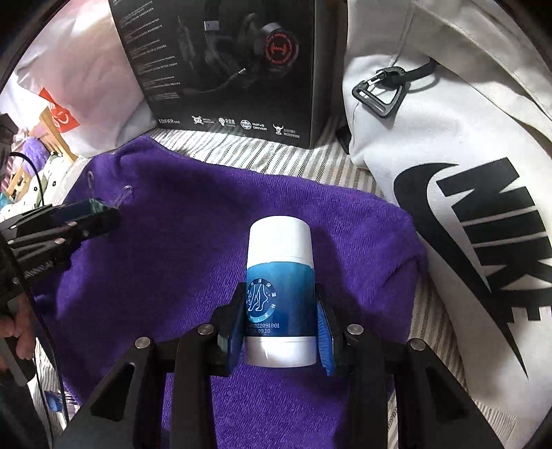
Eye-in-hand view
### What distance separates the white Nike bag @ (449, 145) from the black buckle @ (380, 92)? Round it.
6 centimetres

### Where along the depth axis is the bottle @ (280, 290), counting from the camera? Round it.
9 centimetres

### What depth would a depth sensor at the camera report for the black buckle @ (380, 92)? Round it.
10 centimetres

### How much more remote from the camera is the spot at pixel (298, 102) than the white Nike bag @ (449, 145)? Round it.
8 centimetres

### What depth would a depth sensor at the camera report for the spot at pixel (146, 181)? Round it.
16 centimetres

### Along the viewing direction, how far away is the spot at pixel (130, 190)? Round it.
17 centimetres

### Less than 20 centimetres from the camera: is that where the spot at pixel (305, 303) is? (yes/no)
yes

